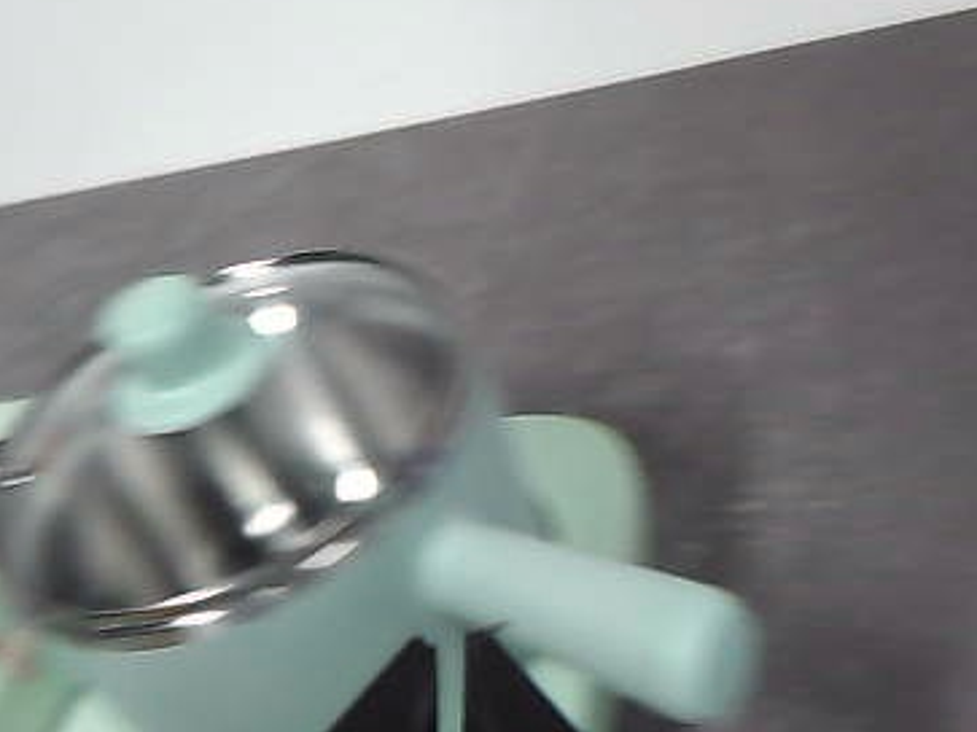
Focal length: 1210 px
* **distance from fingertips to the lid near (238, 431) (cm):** 22.2
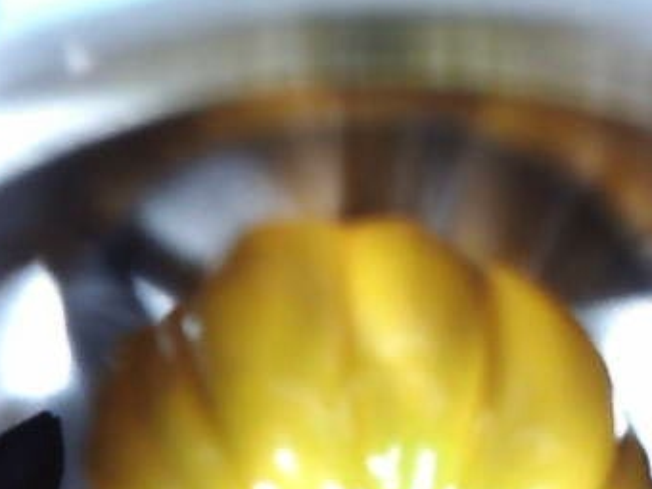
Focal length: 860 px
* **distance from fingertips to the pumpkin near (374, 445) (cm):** 2.9
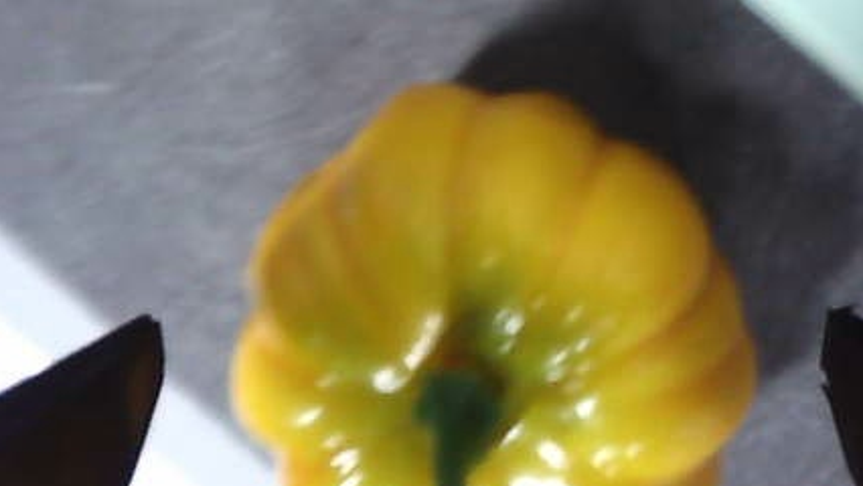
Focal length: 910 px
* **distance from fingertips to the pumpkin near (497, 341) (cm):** 0.2
